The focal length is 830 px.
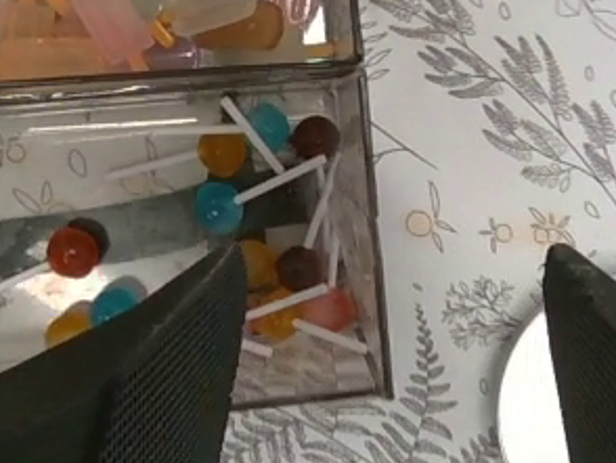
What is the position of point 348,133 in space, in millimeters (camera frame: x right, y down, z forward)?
(11, -27, 221)

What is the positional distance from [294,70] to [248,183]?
0.06 meters

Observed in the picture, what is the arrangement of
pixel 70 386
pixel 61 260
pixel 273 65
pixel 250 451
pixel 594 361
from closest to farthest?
pixel 70 386 < pixel 594 361 < pixel 273 65 < pixel 61 260 < pixel 250 451

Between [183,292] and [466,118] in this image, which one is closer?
[183,292]

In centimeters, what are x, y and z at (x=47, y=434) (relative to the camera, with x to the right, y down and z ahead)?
(-2.2, 1.7, 7.3)

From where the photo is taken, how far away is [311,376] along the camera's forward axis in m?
0.26

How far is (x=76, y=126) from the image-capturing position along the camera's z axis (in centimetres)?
25.3

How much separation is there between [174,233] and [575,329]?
15.7 centimetres

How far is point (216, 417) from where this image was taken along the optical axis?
0.430ft

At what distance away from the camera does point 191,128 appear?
9.75 inches

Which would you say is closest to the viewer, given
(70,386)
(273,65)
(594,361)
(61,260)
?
(70,386)

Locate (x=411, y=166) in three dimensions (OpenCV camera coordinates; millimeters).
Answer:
(33, -21, 258)

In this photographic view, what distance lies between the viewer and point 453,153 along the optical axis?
258mm

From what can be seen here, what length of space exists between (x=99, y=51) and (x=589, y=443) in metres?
0.18

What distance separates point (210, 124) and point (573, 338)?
149 mm

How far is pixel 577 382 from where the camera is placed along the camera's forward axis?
0.12 metres

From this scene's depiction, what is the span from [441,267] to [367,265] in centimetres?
6.6

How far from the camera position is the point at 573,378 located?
4.88 inches

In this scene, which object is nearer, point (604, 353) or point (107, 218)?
point (604, 353)

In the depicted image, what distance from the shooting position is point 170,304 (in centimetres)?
11.6

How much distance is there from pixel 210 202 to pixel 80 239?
0.127ft

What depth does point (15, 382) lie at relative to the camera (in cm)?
9.1
